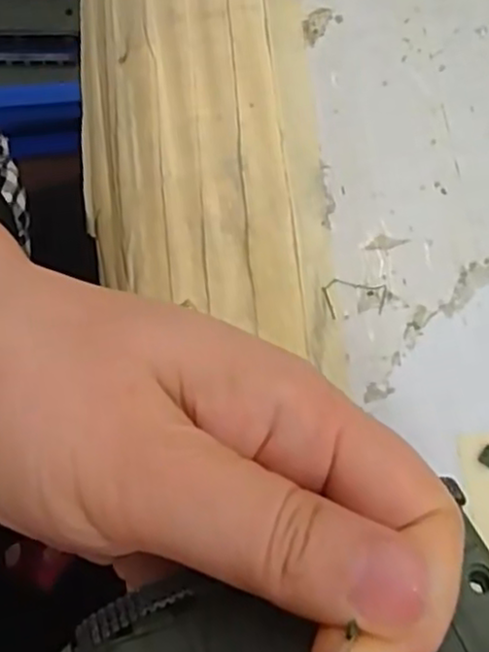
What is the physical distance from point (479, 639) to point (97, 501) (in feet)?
0.275

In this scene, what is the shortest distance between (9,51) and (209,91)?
311mm

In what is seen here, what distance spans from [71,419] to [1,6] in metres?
0.445

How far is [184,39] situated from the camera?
0.216m

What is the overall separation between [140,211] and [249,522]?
0.366 feet

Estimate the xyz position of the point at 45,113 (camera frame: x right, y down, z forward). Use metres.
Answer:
(-0.124, -0.133, 0.409)

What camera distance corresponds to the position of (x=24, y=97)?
1.312 feet

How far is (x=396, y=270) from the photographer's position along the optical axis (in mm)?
214

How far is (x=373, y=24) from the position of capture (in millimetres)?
224

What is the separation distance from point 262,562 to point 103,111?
5.93 inches

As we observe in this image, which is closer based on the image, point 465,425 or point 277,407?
point 277,407

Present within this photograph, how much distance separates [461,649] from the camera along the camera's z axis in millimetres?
156

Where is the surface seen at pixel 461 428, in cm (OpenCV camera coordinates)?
(6.1, 2.7, 20.9)

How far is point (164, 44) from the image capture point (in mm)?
217

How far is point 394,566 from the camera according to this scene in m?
0.132

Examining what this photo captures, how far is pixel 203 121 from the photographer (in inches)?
8.38

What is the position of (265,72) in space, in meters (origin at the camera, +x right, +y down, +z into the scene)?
(0.007, -0.085, 0.218)

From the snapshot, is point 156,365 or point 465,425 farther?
point 465,425

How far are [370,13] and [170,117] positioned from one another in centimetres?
8.0

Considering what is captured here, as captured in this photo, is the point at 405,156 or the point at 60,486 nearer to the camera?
the point at 60,486

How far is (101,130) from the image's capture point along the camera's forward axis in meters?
0.221
